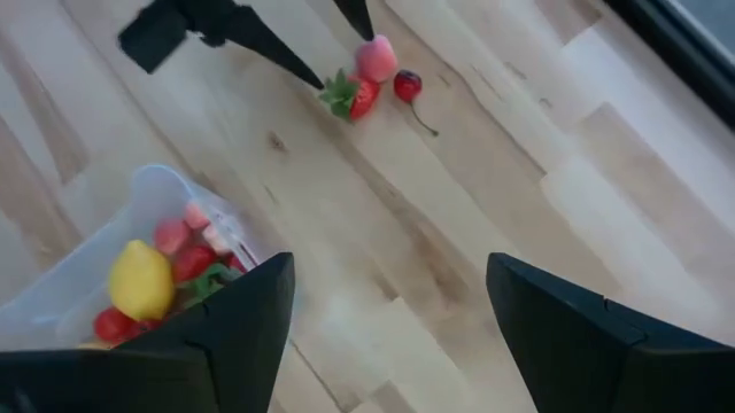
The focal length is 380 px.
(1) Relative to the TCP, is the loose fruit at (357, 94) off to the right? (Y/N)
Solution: N.
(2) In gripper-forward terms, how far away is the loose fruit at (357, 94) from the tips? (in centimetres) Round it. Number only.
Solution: 19
